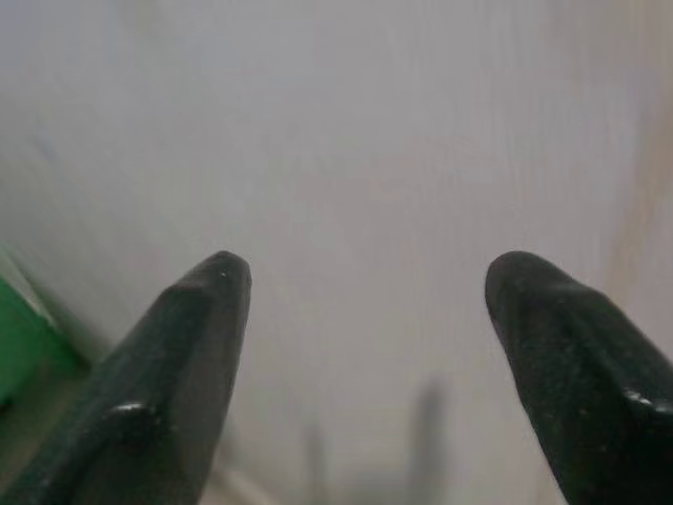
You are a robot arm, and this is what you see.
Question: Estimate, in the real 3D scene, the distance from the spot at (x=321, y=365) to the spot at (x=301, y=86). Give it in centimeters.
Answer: 21 cm

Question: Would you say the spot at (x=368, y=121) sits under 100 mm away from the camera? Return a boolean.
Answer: False

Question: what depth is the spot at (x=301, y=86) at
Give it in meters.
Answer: 0.18 m

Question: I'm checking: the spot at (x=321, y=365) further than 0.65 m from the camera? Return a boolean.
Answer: False

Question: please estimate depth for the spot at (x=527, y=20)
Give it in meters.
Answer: 0.12 m

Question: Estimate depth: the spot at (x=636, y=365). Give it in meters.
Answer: 0.06 m

